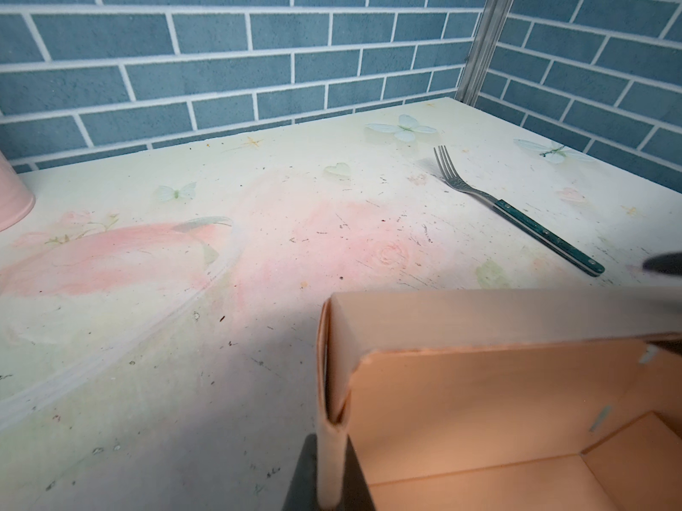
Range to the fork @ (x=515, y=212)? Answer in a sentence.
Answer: From where the picture was taken, the fork @ (x=515, y=212) is about 13.2in away.
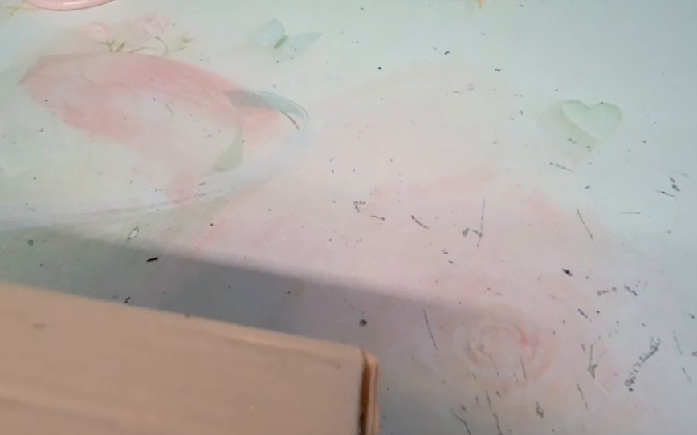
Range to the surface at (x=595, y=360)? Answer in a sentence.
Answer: From where the picture was taken, the surface at (x=595, y=360) is about 8.7in away.
